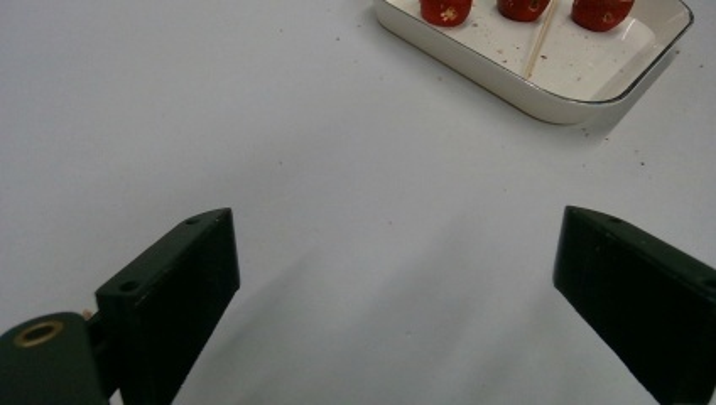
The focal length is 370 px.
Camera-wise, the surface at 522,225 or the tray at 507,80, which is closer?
The surface at 522,225.
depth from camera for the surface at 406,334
0.114 metres.
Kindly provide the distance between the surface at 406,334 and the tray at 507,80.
0.124 metres.
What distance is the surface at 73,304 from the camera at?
0.112 metres.
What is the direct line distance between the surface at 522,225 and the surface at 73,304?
0.155 metres.
